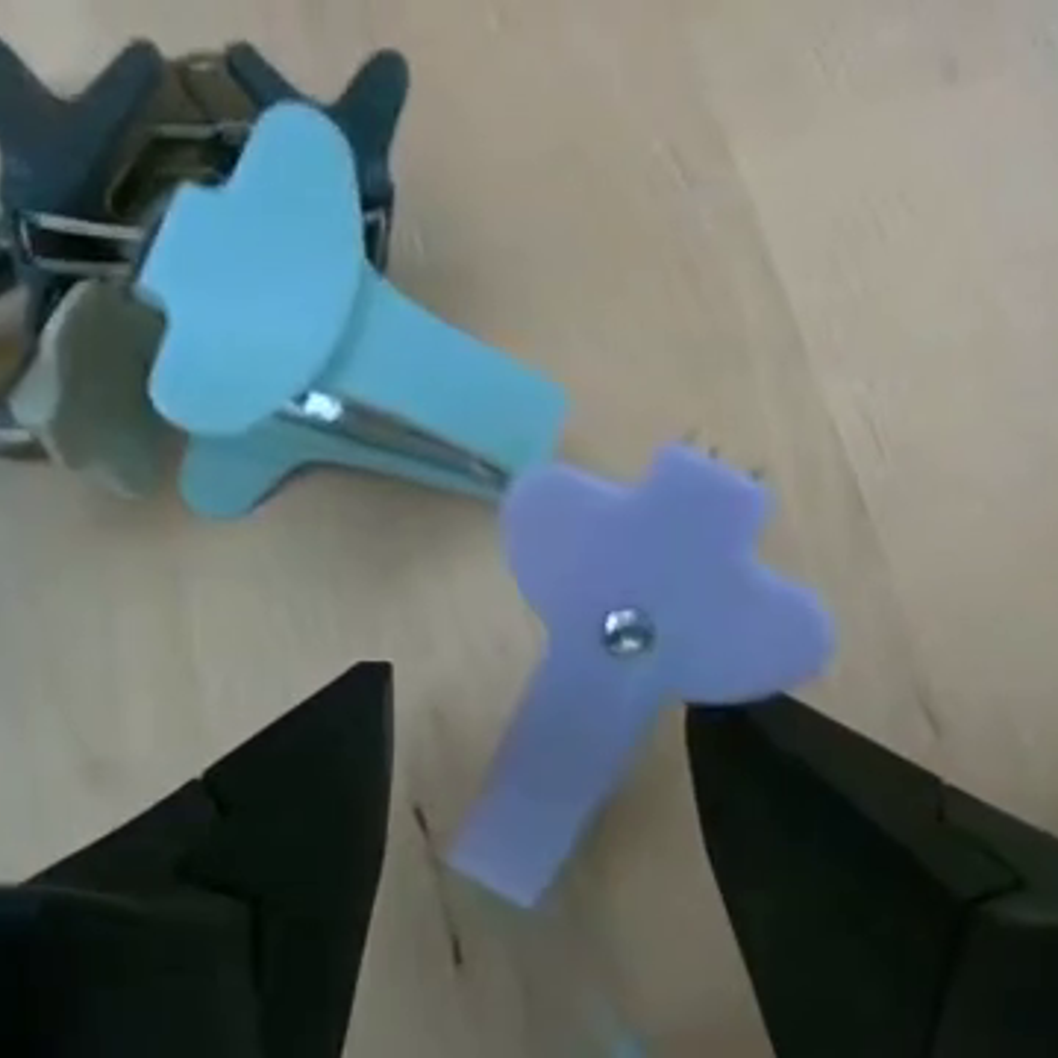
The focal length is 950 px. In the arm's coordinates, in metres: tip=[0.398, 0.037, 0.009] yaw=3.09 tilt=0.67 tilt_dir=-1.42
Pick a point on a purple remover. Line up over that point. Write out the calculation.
Purple remover: at (633, 662)
Spot straight below the gripper: (537, 705)
Offset right in the image ≈ 0.010 m
Offset up in the image ≈ 0.002 m
Image right, in the arm's axes = (cos(yaw), sin(yaw)) = (cos(3.09), sin(3.09)) = (-0.999, 0.052)
Image up, in the arm's axes = (-sin(yaw), cos(yaw)) = (-0.052, -0.999)
Move = offset right · image right + offset up · image up = 0.010 · (-0.999, 0.052) + 0.002 · (-0.052, -0.999) = (-0.010, -0.001) m
Target = tip + move = (0.398, 0.037) + (-0.010, -0.001) = (0.388, 0.036) m
Length of the move = √((-0.010)² + (-0.001)²) = 0.010 m
Lined up before moving (within 0.02 m)? 0.010 < 0.02, so yes
